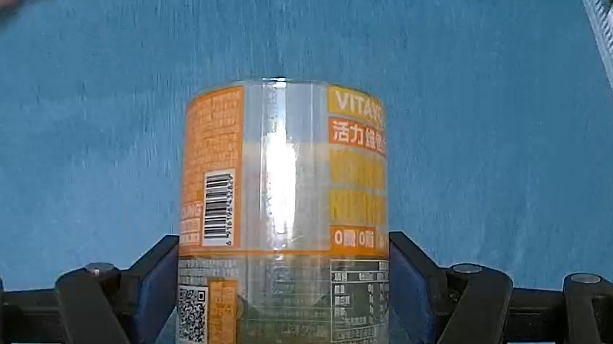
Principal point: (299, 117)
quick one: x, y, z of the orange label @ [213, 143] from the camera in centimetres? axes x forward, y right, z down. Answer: (13.3, -1.8, 0.5)
